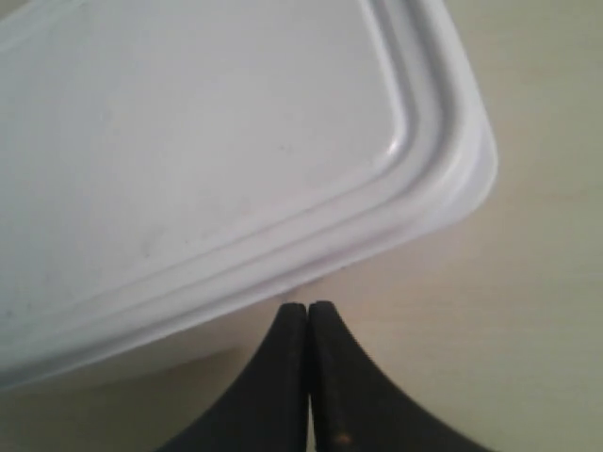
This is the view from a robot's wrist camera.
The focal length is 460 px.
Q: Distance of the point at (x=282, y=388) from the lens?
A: 0.078 m
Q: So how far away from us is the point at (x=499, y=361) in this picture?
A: 0.132 m
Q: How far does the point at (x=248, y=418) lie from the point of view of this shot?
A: 0.069 m
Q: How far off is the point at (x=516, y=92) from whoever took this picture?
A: 0.158 m
